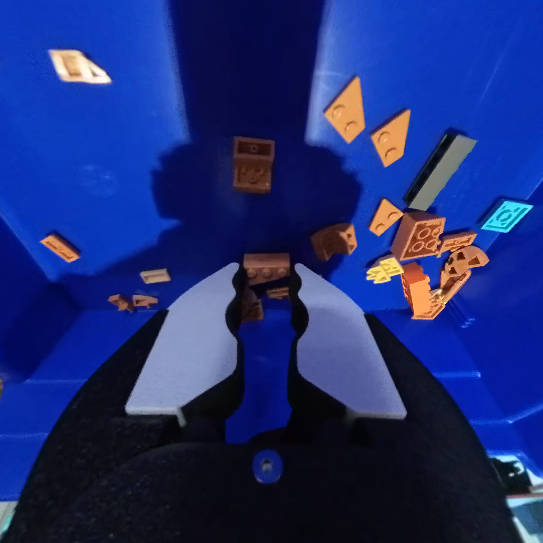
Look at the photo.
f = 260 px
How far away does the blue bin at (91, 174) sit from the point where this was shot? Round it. 0.12 m.
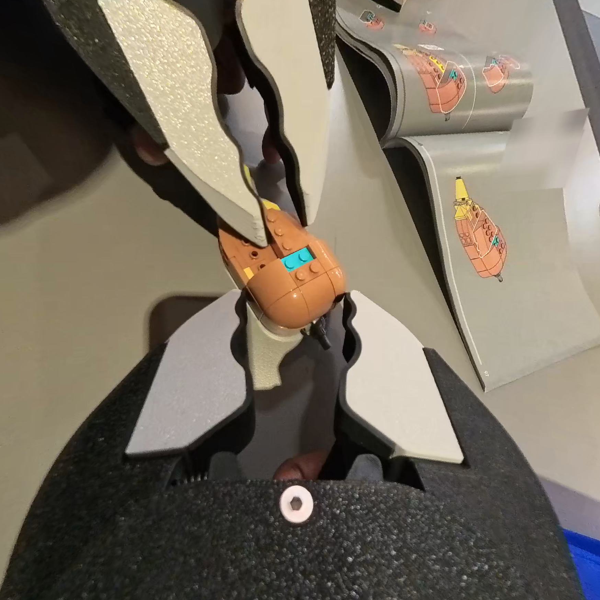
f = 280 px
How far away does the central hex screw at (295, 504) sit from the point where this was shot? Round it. 0.05 m.
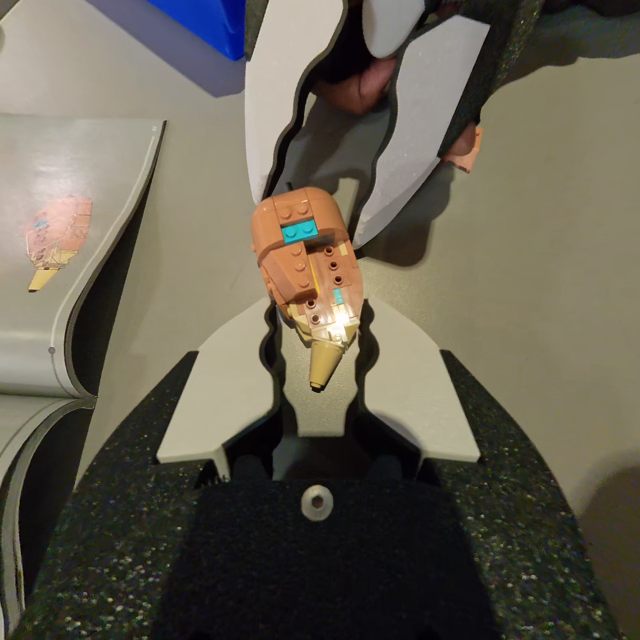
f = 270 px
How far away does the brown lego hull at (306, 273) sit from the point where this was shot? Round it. 0.13 m.
